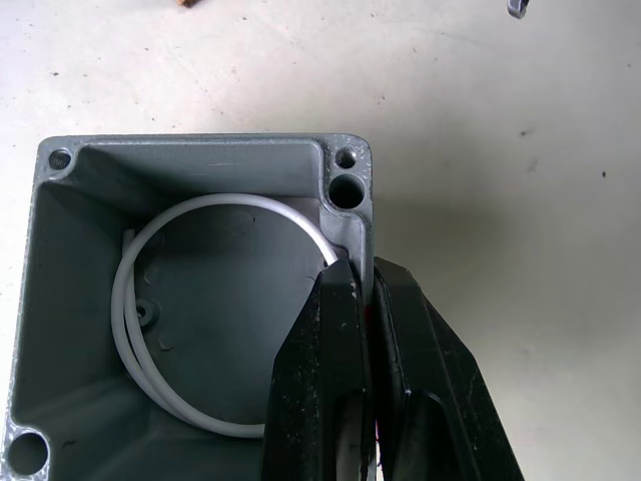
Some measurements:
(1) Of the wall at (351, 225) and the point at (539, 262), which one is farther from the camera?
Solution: The point at (539, 262)
